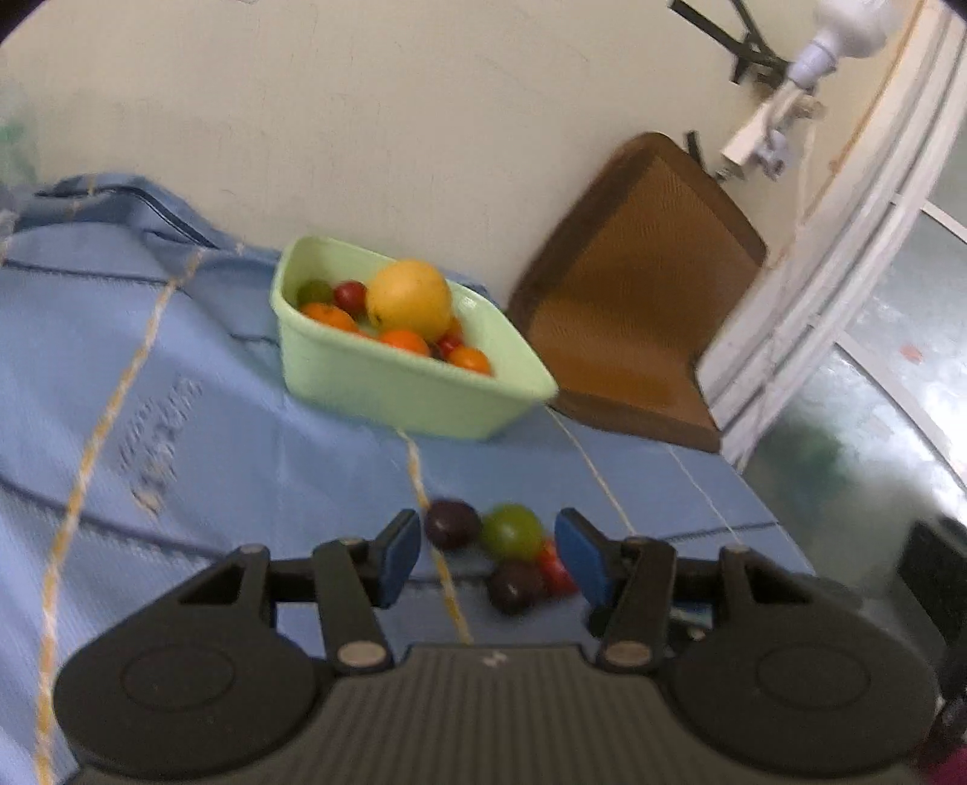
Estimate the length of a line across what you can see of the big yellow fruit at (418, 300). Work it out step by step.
Actual size ~ 6.3 cm
Opposite edges: (367, 286), (453, 310)
Apparent size = sqrt((453 - 367)**2 + (310 - 286)**2) = 89 px
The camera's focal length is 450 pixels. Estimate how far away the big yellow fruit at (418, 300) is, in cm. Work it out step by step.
Depth = focal length * actual size / apparent size = 450 * 6.3 / 89 = 31.9 cm
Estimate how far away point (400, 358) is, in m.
0.203
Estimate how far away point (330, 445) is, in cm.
20.7
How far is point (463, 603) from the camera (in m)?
0.177
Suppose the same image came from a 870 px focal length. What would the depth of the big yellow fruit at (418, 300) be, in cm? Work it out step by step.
Depth = focal length * actual size / apparent size = 870 * 6.3 / 89 = 61.6 cm
